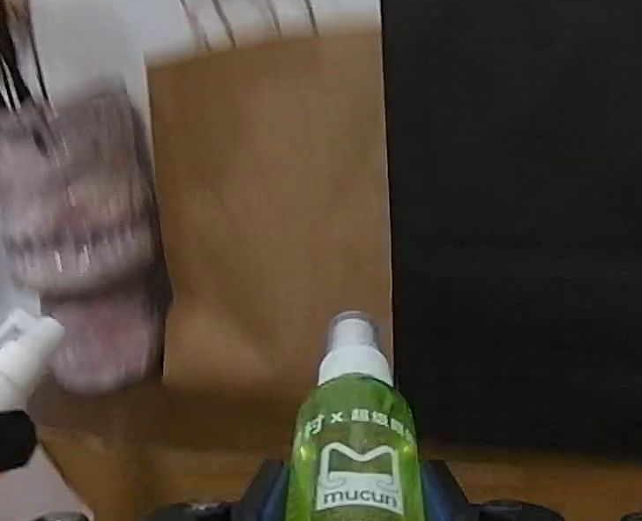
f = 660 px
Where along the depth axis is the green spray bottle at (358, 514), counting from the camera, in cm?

11.6 cm

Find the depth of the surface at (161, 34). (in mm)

510 mm

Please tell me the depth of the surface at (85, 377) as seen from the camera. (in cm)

51.9 cm

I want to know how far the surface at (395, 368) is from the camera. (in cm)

40.6 cm

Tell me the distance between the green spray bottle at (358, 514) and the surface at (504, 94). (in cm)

26.9 cm

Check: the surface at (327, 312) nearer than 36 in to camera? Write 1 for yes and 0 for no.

1

